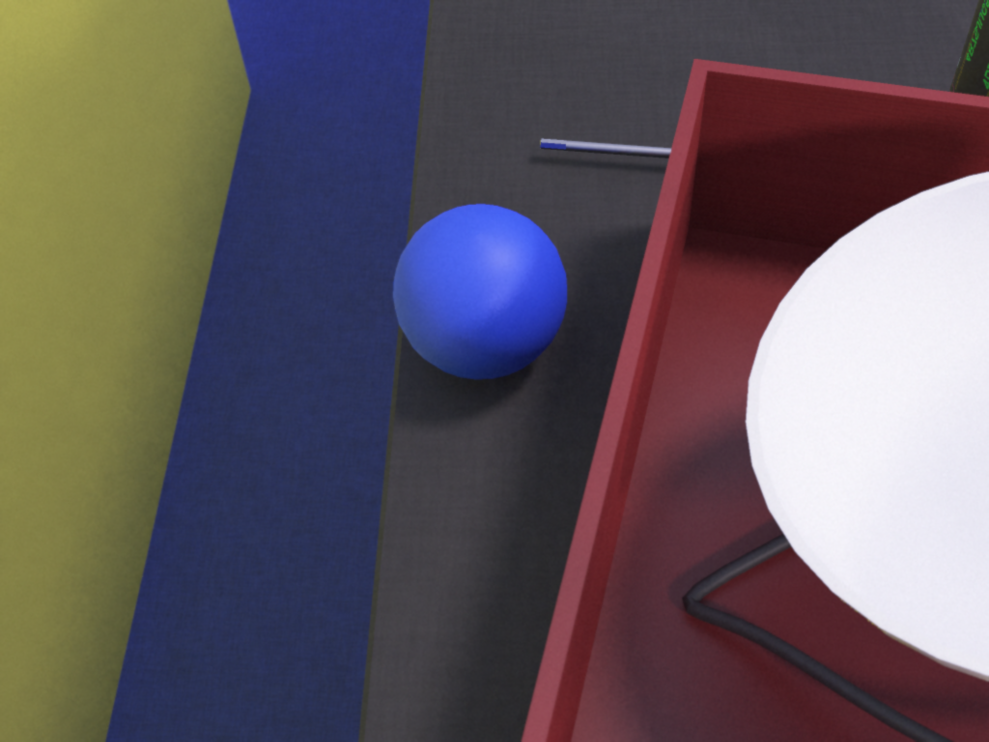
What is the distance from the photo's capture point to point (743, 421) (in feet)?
1.286

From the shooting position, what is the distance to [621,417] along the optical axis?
308 mm

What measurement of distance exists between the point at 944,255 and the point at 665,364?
101mm

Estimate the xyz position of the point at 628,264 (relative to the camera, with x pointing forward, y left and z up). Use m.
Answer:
(0.439, -0.048, 0.039)

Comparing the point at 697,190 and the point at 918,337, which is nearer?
the point at 918,337

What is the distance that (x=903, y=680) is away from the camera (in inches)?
13.31

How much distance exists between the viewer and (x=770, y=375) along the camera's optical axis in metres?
0.316

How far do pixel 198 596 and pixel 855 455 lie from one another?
3.090 ft

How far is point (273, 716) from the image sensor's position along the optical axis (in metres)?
1.089

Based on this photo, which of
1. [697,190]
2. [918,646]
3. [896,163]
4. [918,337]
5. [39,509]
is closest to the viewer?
[918,646]

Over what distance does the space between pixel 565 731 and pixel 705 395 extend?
13.4cm

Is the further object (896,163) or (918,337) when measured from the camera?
(896,163)

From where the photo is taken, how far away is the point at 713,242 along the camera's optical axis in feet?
1.440

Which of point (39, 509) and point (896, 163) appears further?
point (39, 509)

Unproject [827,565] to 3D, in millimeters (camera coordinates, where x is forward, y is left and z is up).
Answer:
(282, -77, -45)

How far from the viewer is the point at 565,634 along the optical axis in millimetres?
274

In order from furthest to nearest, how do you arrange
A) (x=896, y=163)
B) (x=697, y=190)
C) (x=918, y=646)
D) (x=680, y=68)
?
1. (x=680, y=68)
2. (x=697, y=190)
3. (x=896, y=163)
4. (x=918, y=646)

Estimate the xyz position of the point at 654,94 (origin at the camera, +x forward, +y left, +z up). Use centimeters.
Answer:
(49.3, -6.5, 11.2)

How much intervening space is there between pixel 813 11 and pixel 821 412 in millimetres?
259

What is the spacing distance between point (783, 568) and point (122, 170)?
0.916m

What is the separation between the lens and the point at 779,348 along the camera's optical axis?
1.054ft

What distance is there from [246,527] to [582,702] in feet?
2.991

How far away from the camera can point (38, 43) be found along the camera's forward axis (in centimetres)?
94.8
